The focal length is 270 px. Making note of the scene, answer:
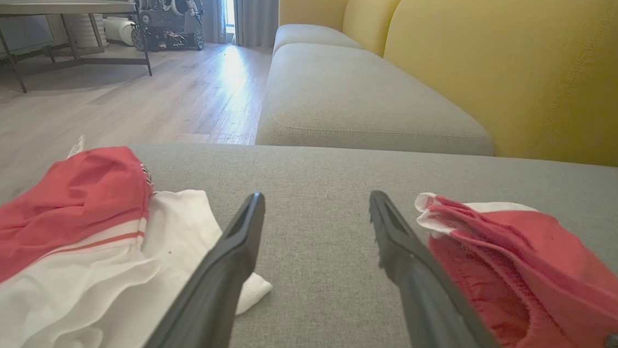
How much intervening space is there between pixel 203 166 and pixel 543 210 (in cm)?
41.0

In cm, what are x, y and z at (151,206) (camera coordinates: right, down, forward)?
(-13.8, 2.8, 23.6)

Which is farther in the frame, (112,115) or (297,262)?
(112,115)

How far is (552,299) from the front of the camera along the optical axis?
0.455ft

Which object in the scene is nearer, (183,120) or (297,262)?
(297,262)

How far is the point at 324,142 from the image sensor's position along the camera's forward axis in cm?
56.9

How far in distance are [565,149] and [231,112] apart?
4.637ft

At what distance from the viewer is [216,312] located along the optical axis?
62mm

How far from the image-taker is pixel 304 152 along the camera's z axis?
39.9cm

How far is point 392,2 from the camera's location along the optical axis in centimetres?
145.6

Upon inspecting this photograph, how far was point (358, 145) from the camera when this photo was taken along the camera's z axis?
0.578 meters

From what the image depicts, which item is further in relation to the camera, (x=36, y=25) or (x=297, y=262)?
(x=36, y=25)

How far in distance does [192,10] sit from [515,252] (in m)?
3.513

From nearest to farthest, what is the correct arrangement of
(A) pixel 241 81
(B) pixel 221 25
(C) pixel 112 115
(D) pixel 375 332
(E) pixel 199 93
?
1. (D) pixel 375 332
2. (C) pixel 112 115
3. (E) pixel 199 93
4. (A) pixel 241 81
5. (B) pixel 221 25

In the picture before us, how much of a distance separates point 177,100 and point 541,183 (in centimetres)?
171.7

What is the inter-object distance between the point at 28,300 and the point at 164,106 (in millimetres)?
1557

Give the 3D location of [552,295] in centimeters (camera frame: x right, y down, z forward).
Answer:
(13.7, 6.8, 14.0)

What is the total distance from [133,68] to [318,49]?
5.507ft

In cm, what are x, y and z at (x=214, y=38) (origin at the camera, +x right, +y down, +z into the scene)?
(-118.5, -170.6, 336.4)

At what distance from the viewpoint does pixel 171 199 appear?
23.9 cm

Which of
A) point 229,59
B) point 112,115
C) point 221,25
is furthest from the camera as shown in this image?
point 221,25

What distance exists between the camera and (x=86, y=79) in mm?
1787

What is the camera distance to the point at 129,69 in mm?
2072
